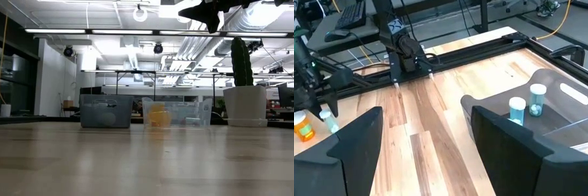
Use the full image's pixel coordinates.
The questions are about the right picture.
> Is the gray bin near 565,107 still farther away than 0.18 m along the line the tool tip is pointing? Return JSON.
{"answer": true}
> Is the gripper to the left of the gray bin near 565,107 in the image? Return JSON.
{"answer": true}
